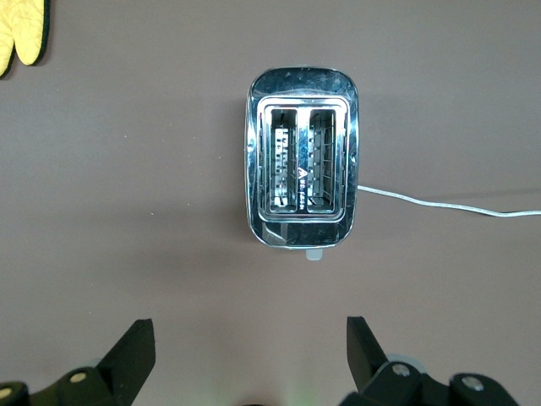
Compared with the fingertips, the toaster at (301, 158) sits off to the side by 5.2 cm right.
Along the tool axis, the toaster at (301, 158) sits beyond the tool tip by 29.1 cm.
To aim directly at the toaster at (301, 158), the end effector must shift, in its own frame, up.
